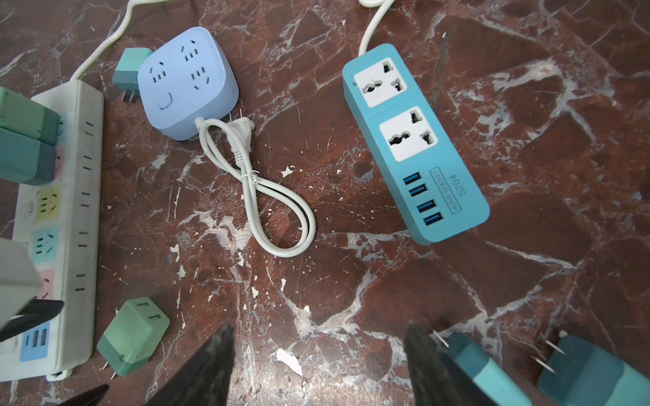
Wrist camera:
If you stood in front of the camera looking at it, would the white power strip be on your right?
yes
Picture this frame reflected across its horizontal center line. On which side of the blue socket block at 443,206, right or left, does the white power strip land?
left
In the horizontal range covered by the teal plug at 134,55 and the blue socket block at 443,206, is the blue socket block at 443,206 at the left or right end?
right
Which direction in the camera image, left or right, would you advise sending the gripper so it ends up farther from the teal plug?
right
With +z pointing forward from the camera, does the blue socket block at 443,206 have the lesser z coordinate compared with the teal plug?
yes
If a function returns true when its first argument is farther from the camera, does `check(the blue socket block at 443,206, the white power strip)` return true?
no
